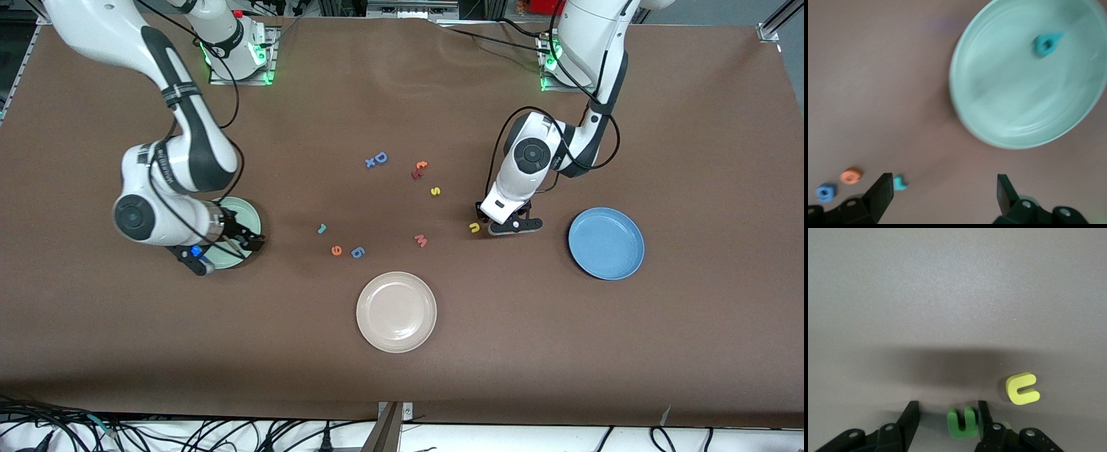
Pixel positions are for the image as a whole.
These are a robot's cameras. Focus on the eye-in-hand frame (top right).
* **fingertip-to-green plate @ (995, 126) lateral offset:** 6.4 centimeters to the right
* **Vertical fingertip aim correction toward the green plate @ (995, 126) (wrist cam):** up
